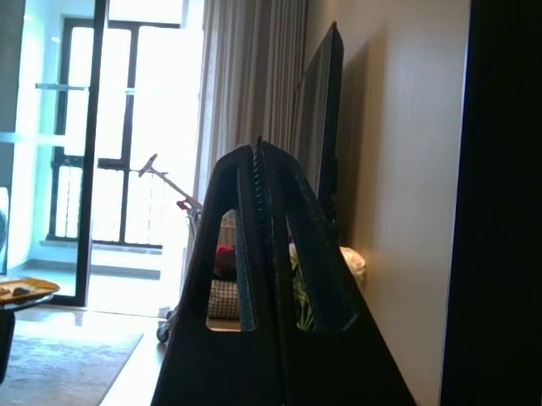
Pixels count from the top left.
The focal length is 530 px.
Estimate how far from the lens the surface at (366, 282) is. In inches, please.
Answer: 56.7 in.
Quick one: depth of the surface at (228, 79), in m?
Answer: 3.861 m.
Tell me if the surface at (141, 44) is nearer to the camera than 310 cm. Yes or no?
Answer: No.
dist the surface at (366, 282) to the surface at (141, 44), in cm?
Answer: 327.6 cm.
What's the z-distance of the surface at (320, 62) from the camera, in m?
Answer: 1.908 m.
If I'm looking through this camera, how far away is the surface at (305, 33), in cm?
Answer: 383.1 cm.
